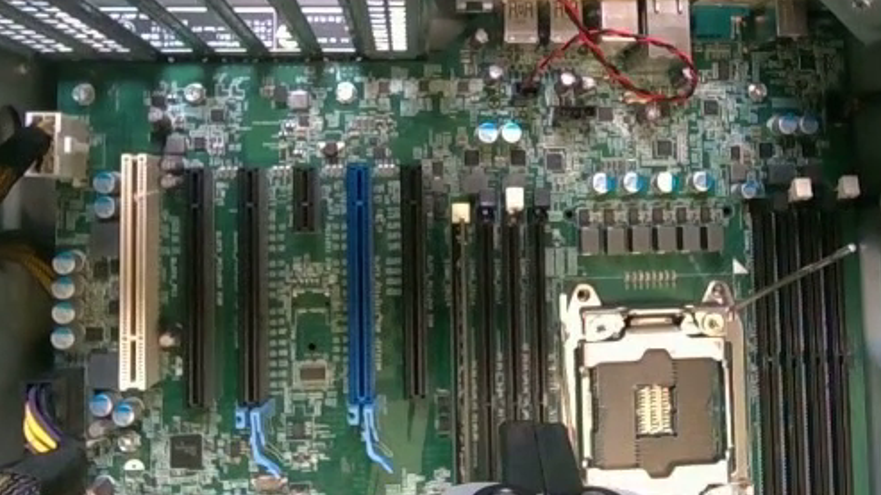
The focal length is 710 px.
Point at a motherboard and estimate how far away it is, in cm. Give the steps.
Location: (333, 267)
Opposite edges: (52, 333), (819, 256)
Apparent span = √((819 − 52)² + (333 − 256)²) = 771 px
True span ≈ 30.0 cm
Depth = focal length × true span ÷ apparent span = 710 × 30.0 ÷ 771 = 27.6 cm
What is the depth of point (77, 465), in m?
0.210
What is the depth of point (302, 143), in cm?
27.7
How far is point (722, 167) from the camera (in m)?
0.291
